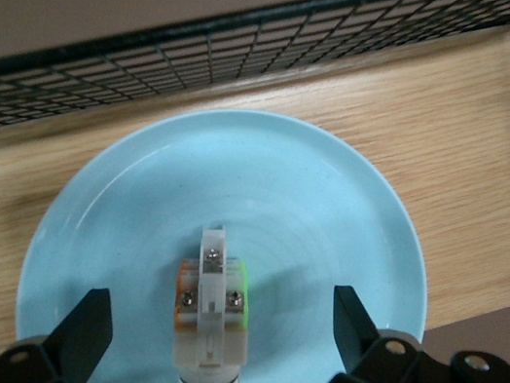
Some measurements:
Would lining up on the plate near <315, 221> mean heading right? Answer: yep
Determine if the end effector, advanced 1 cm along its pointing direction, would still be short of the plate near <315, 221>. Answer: yep
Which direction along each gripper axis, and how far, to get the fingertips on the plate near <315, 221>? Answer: right by 4.3 cm, up by 2.7 cm, forward by 2.4 cm
